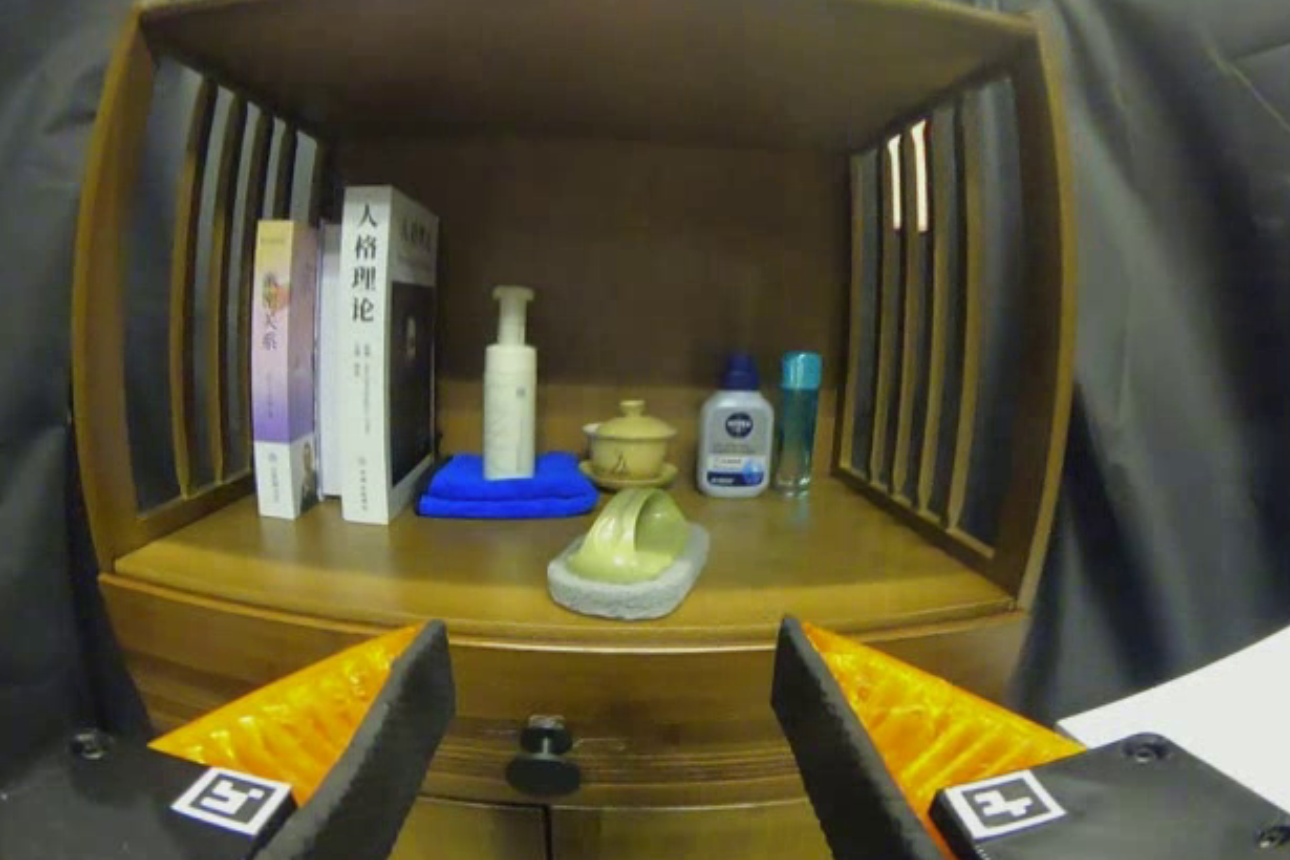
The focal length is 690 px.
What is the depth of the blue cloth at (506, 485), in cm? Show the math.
Actual size ~ 12.7 cm
Edges: (426, 485), (592, 485)
Size in the image = 592 - 426 = 166 px
Distance = focal length * actual size / size in the image = 690 * 12.7 / 166 = 52.8 cm
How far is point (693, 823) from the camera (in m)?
0.31
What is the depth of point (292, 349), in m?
0.45
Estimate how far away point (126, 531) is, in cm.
32.5
